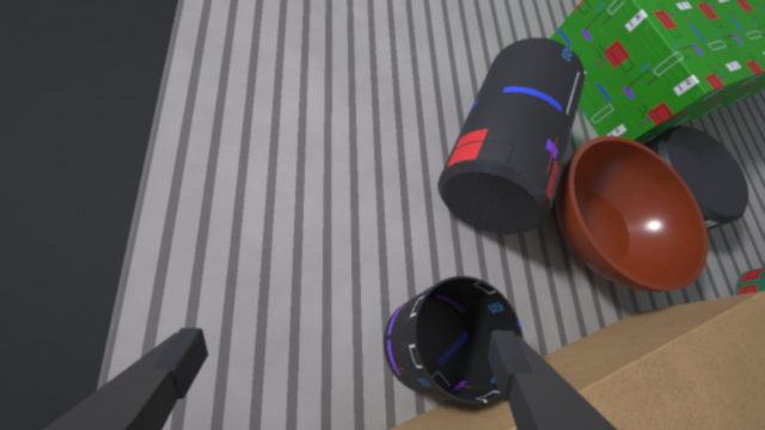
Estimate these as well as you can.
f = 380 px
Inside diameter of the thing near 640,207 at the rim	4.0 inches
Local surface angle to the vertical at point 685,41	90 degrees
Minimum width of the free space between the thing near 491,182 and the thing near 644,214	0.2 inches
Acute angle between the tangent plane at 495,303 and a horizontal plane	89 degrees
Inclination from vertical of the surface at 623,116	0 degrees
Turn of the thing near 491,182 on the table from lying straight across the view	65 degrees
